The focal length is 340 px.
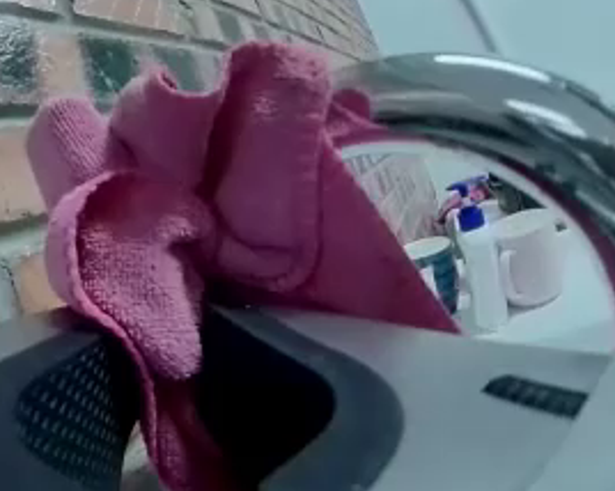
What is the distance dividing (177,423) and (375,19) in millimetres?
1587

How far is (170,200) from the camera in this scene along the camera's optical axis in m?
0.090

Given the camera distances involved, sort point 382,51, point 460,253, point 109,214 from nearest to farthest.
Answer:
1. point 109,214
2. point 460,253
3. point 382,51

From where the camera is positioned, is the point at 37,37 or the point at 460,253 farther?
the point at 460,253

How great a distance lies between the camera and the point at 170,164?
90mm

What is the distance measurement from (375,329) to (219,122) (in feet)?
0.217

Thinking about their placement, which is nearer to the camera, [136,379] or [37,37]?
[136,379]

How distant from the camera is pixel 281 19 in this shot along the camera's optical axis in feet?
1.481

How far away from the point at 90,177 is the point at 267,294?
0.063 m

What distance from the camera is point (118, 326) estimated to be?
8.1cm

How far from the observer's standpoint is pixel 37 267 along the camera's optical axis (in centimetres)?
12.9

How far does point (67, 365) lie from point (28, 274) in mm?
93

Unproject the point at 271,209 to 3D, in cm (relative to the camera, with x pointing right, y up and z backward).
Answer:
(-0.9, 1.0, -9.8)

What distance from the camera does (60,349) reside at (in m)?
0.066

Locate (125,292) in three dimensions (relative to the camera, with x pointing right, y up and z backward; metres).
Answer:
(-0.044, -0.014, -0.082)

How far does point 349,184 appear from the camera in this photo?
0.099 meters

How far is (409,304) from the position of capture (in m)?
0.108
